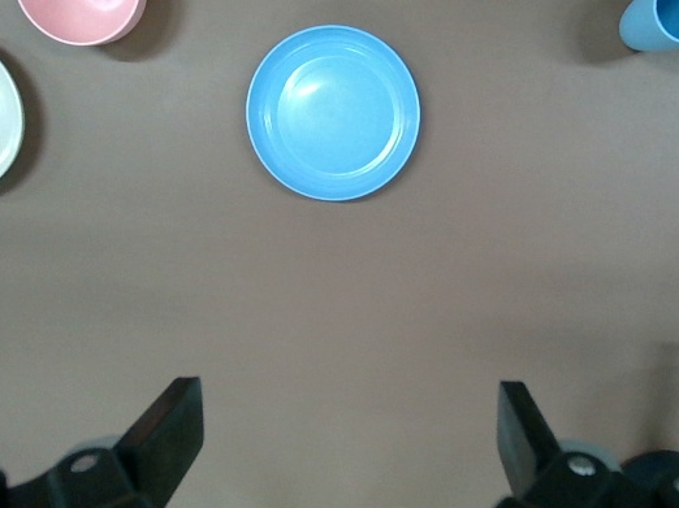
* **width across the blue plate at pixel column 331, row 100:** 7.8 inches
* **distance camera to the blue plate at pixel column 331, row 100:** 23.2 inches
